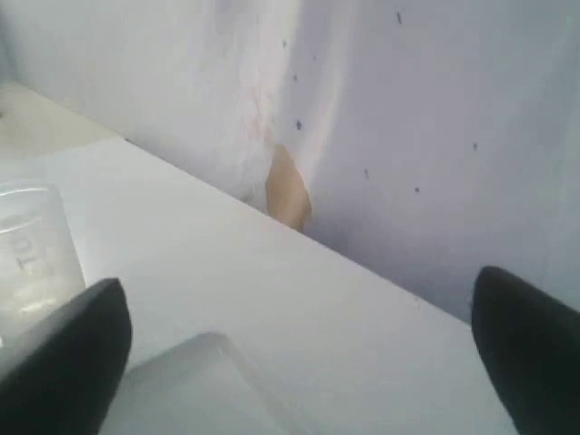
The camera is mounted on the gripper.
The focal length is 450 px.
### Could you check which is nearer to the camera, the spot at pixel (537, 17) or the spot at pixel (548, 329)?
the spot at pixel (548, 329)

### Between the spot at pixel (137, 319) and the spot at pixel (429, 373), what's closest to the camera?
the spot at pixel (137, 319)

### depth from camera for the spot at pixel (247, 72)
701 mm

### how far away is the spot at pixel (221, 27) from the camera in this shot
709 mm

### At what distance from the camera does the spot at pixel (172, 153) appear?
973 mm

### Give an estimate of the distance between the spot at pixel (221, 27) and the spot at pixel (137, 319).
691 mm

